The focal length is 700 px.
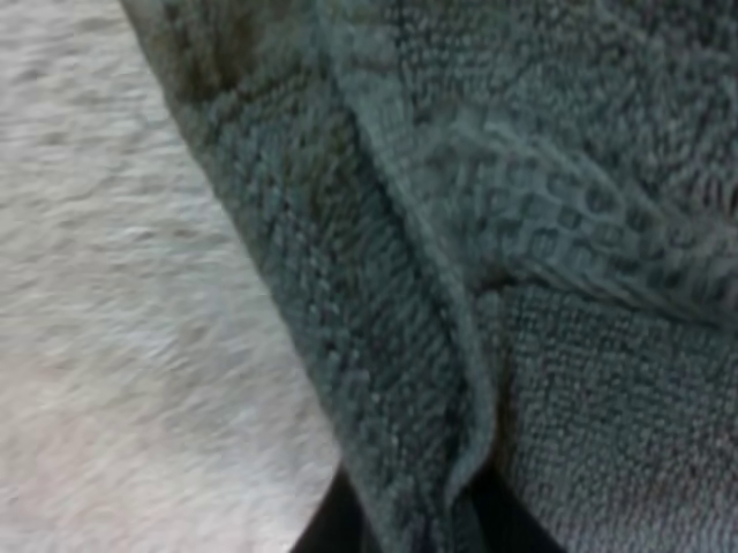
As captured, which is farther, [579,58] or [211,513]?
[211,513]

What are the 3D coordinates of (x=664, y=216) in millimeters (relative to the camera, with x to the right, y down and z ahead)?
(39, -10, 99)

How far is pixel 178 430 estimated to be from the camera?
0.415ft

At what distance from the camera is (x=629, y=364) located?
0.107 m

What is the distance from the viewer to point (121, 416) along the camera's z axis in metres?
0.127

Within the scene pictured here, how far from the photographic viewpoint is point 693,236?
0.099 m

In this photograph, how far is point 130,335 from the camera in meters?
0.120

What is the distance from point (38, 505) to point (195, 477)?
0.034 m

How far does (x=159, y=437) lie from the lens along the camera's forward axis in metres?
0.128

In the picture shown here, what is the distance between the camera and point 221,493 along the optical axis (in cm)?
13.1

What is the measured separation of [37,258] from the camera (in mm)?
116

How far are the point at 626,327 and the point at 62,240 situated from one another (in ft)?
0.294

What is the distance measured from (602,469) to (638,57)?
62 millimetres

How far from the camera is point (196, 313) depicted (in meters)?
0.117

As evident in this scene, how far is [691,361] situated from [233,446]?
78mm

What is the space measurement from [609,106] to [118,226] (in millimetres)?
76

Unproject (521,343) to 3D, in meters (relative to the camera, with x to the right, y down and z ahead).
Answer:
(0.021, 0.009, 0.108)

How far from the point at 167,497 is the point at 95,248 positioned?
0.163 feet

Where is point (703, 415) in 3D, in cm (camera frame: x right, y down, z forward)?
(4.9, 1.9, 10.9)
